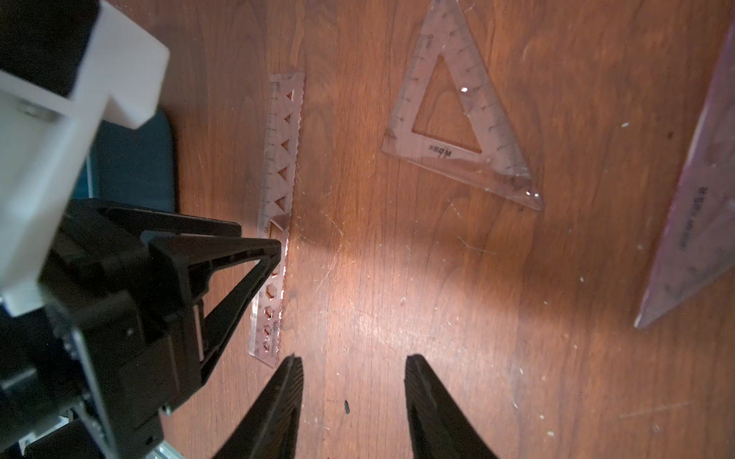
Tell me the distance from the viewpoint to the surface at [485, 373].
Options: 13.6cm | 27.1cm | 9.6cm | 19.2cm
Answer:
13.6cm
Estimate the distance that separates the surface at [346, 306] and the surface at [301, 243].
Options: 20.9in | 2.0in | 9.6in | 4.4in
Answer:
2.0in
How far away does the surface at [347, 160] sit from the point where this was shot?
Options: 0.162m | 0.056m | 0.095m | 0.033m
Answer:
0.162m
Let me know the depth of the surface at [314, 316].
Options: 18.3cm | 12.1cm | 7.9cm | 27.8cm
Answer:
18.3cm
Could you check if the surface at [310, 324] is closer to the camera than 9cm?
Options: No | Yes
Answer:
No
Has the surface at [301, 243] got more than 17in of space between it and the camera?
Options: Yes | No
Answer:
No
